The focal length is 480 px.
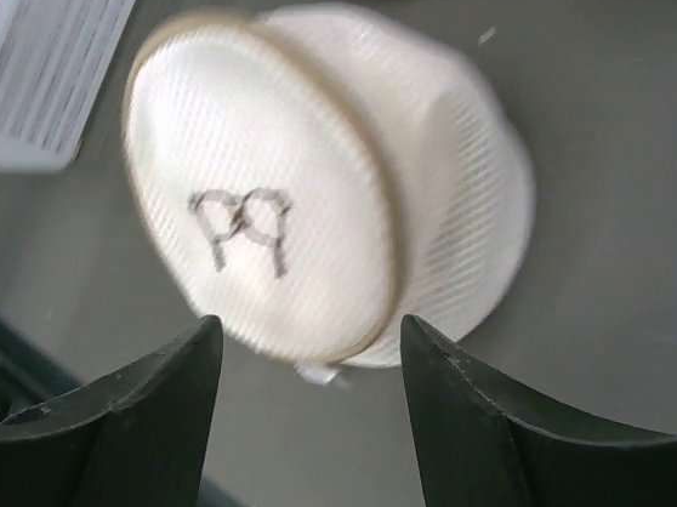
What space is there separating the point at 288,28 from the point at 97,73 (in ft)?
0.843

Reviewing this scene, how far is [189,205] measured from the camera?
0.742 ft

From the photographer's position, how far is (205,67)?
187 mm

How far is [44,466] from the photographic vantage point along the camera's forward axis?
0.050 m

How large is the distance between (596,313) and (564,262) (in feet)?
0.089

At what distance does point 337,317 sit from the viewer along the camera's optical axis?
199 mm

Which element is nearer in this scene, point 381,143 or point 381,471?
point 381,143

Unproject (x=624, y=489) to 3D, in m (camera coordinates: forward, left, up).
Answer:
(0.048, -0.029, -0.024)

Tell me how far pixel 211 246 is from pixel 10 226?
0.927ft

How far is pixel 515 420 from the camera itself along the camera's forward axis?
0.238ft

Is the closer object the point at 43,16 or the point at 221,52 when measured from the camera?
the point at 221,52

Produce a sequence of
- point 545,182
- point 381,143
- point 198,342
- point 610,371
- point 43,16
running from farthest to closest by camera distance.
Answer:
point 43,16 > point 545,182 > point 610,371 > point 381,143 > point 198,342

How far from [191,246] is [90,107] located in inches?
8.13

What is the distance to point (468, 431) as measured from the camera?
84 mm

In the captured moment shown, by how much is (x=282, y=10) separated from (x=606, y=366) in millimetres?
283

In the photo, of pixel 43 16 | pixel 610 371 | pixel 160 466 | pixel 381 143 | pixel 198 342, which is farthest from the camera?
pixel 43 16

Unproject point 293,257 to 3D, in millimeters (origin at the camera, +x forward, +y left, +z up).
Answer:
(203, 19, -2)

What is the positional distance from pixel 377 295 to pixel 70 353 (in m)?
0.281

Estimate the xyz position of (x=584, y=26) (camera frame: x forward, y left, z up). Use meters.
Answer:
(0.240, -0.122, 0.113)

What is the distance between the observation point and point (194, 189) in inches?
8.67

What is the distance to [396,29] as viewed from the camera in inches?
11.03

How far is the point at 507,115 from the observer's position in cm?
24.9

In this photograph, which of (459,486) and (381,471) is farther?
(381,471)
